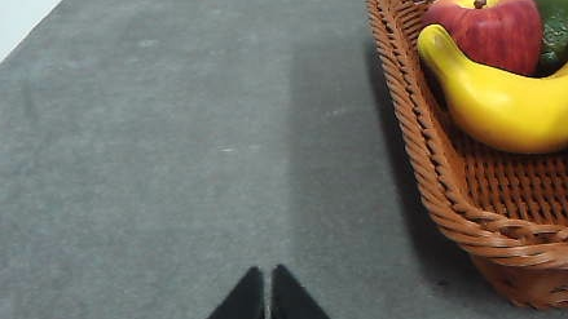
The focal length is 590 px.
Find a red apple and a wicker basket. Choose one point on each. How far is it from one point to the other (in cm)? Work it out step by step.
Red apple: at (489, 18), depth ≈ 32.5 cm
Wicker basket: at (541, 239), depth ≈ 20.2 cm
Gap in the image plane ≈ 10.6 cm
Depth gap = 32.5 − 20.2 = 12.3 cm
Total distance = √(gap in the image plane² + depth gap²) = √(10.6² + 12.3²) = 16.2 cm
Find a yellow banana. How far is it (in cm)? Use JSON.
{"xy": [507, 110], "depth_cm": 29.2}
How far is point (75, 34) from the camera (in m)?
0.586
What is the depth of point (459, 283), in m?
0.266
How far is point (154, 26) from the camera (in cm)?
57.8
